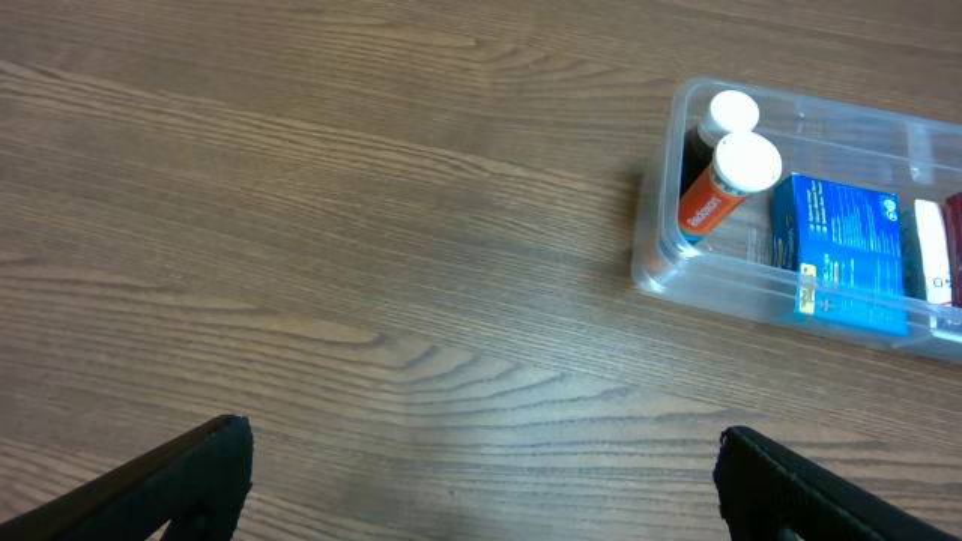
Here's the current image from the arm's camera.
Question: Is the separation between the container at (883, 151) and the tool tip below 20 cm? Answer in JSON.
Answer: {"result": false}

